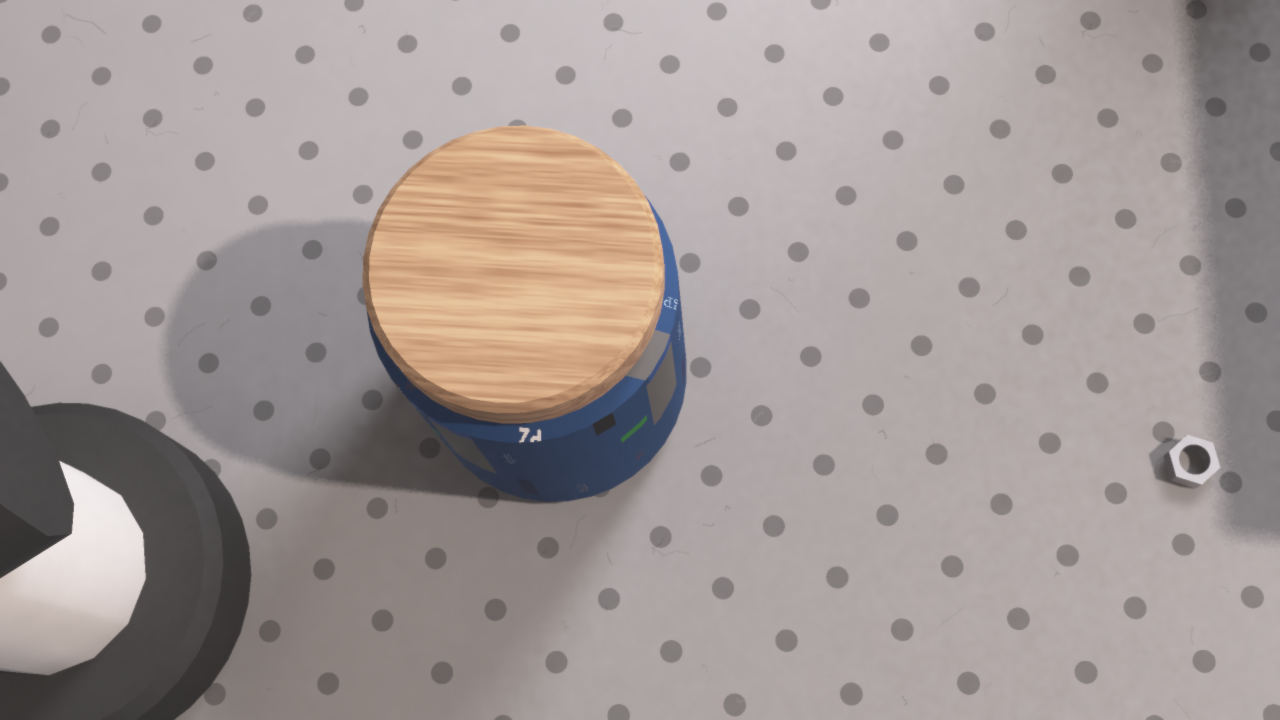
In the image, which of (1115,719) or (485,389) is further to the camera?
(1115,719)

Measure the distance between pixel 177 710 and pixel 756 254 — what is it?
0.214m

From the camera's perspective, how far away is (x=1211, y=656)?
45.0 centimetres

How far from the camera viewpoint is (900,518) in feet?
1.525

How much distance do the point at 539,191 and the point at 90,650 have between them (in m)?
0.176

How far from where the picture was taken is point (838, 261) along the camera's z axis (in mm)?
486

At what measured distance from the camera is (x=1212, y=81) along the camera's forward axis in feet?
1.621

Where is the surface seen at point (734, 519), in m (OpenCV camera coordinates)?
(0.028, 0.047, 0.467)

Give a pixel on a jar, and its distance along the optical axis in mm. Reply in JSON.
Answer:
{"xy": [529, 310], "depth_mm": 372}

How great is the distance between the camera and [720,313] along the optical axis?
0.483m

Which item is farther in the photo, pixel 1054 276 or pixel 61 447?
pixel 1054 276

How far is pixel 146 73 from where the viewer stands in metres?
0.514

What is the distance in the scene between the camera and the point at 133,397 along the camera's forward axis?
19.15 inches

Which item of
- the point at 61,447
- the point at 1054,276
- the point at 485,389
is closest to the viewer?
the point at 485,389

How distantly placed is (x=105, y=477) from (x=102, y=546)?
4.1 cm

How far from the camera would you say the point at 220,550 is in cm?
44.1

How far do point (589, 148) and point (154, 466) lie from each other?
15.9 cm

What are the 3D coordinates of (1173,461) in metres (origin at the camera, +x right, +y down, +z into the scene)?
(0.153, 0.029, 0.458)
